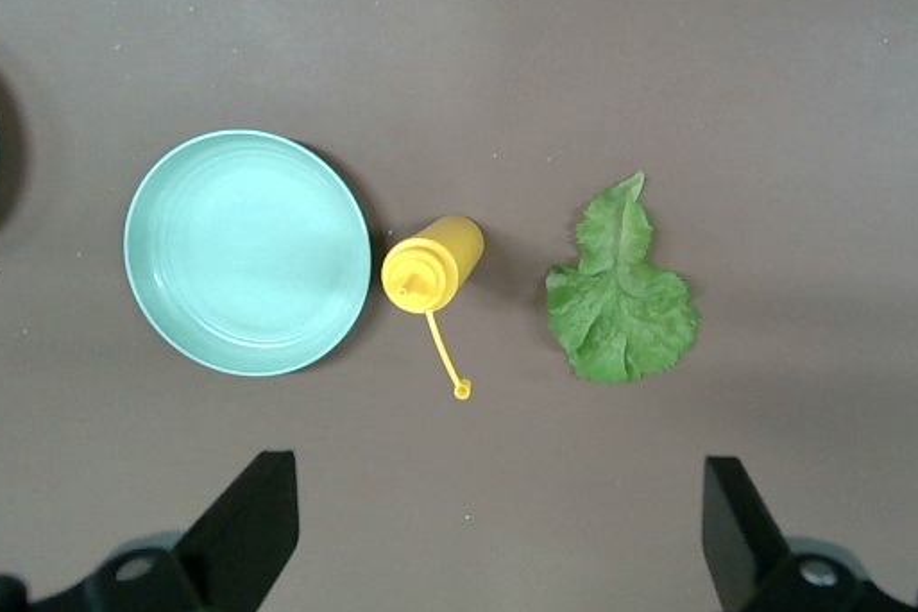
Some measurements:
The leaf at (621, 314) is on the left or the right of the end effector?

right

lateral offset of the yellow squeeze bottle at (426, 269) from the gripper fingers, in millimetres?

61 to the left

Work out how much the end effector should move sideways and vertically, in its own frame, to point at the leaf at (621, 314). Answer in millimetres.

71 to the right and 62 down

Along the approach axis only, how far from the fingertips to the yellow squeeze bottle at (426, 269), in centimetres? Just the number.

25.2

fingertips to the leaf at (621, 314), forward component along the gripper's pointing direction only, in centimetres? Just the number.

39.0

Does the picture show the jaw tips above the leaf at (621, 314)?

no

